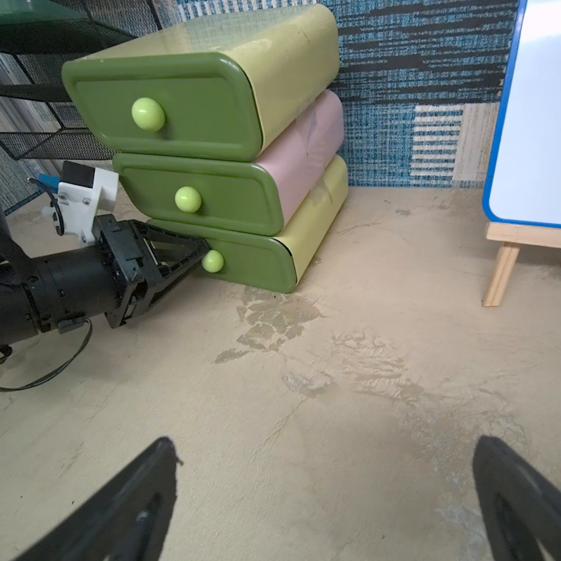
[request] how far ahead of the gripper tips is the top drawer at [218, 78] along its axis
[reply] Around 208 mm
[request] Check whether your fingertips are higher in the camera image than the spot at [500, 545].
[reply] Yes
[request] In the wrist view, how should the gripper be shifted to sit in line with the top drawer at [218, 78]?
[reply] Left: 83 mm / up: 107 mm
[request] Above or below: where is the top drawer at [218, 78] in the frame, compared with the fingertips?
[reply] Above
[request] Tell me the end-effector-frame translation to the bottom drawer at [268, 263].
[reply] Left: 67 mm / down: 55 mm / forward: 255 mm
